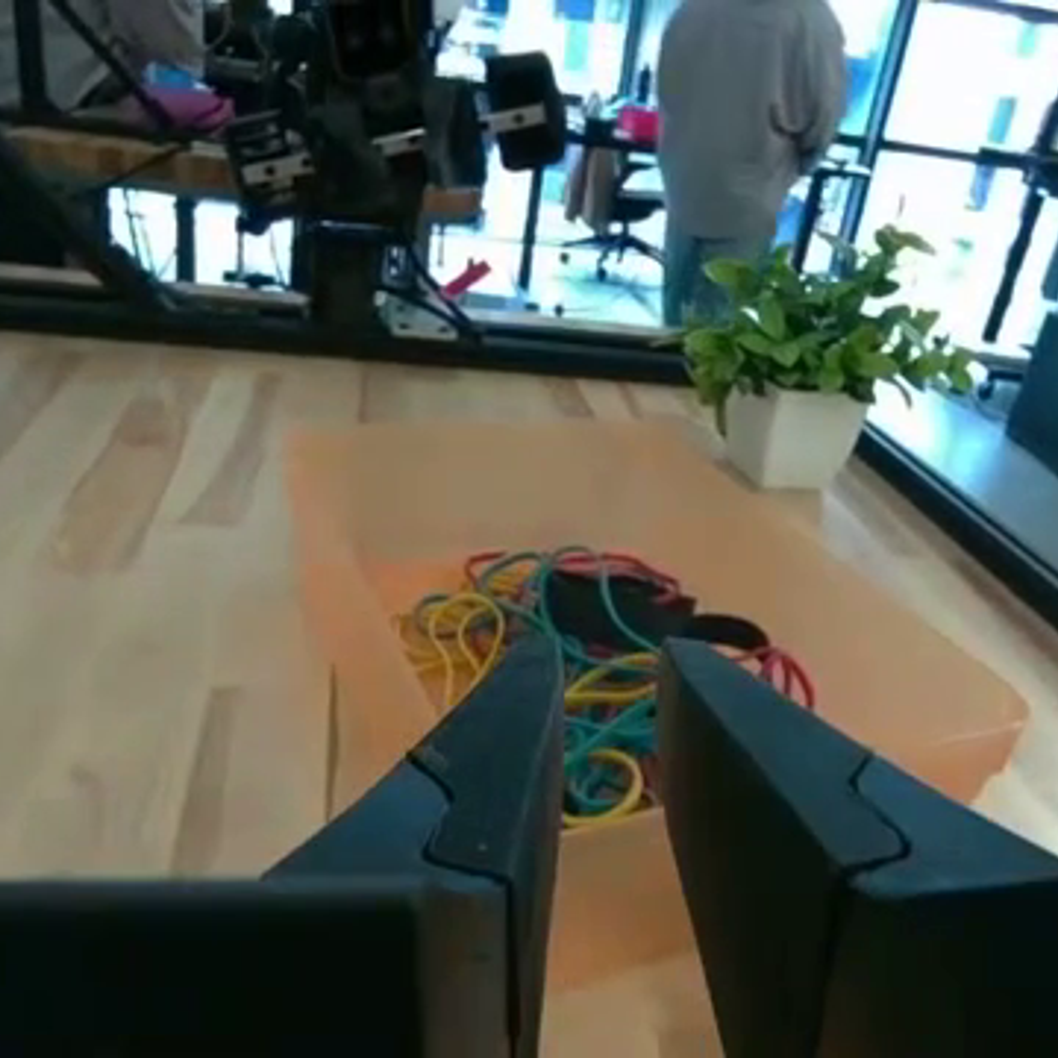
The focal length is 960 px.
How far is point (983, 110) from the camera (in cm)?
407.3
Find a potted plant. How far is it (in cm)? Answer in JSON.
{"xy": [812, 339], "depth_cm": 53.8}
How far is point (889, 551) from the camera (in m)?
0.551
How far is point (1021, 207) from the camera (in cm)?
368.4
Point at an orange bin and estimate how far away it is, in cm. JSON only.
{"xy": [418, 495], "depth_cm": 45.3}
